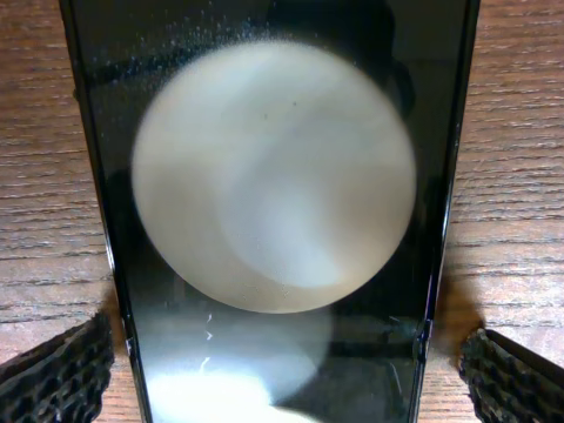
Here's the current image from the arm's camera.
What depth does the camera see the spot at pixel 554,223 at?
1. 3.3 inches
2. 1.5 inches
1. 3.3 inches
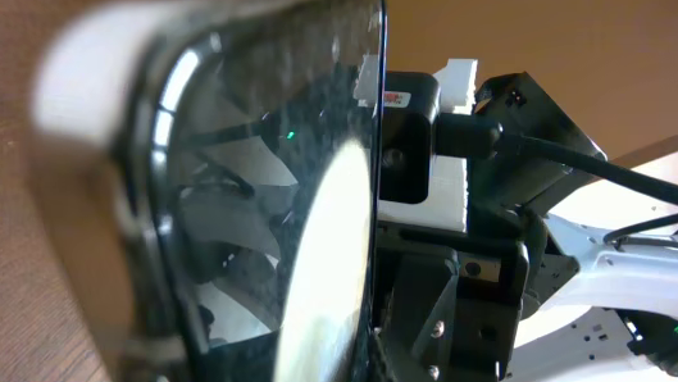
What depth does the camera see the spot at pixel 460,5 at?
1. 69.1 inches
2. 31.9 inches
2. 31.9 inches
